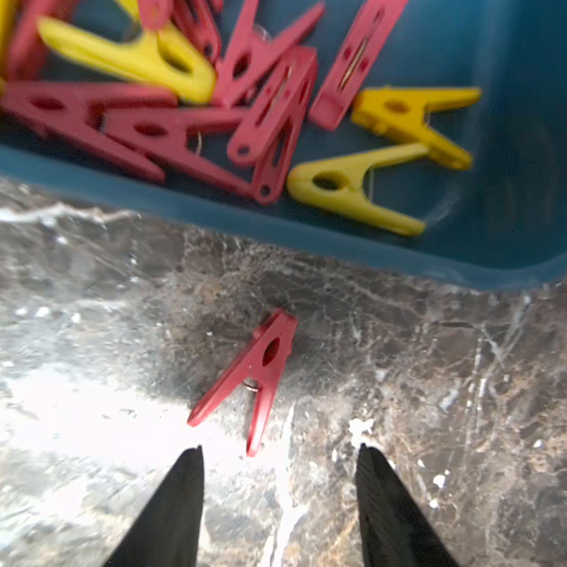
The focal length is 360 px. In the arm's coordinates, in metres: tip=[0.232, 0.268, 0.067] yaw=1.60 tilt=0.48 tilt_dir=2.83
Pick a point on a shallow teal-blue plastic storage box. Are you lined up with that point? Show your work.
Shallow teal-blue plastic storage box: pixel (541, 14)
Spot straight below the gripper: (259, 392)
Gap right in the picture ≈ 0.116 m
Gap up in the picture ≈ 0.145 m
Picture right, in the arm's axes = (cos(yaw), sin(yaw)) = (cos(1.60), sin(1.60)) = (-0.029, 1.000)
Picture up, in the arm's axes = (-sin(yaw), cos(yaw)) = (-1.000, -0.029)
Move = gap right × picture right + gap up × picture up = 0.116 × (-0.029, 1.000) + 0.145 × (-1.000, -0.029) = (-0.148, 0.112) m
New position = tip + move = (0.232, 0.268) + (-0.148, 0.112) = (0.084, 0.380) m
Length of the move = √((-0.148)² + 0.112²) = 0.186 m
Lined up (within 0.02 m)? 0.186 ≥ 0.02, so no
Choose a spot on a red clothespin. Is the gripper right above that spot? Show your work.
Red clothespin: pixel (377, 16)
Spot straight below the gripper: (259, 392)
Gap right in the picture ≈ 0.041 m
Gap up in the picture ≈ 0.132 m
Picture right, in the arm's axes = (cos(yaw), sin(yaw)) = (cos(1.60), sin(1.60)) = (-0.029, 1.000)
Picture up, in the arm's axes = (-sin(yaw), cos(yaw)) = (-1.000, -0.029)
Move = gap right × picture right + gap up × picture up = 0.041 × (-0.029, 1.000) + 0.132 × (-1.000, -0.029) = (-0.133, 0.037) m
New position = tip + move = (0.232, 0.268) + (-0.133, 0.037) = (0.099, 0.305) m
Length of the move = √((-0.133)² + 0.037²) = 0.138 m
Lined up (within 0.02 m)? 0.138 ≥ 0.02, so no
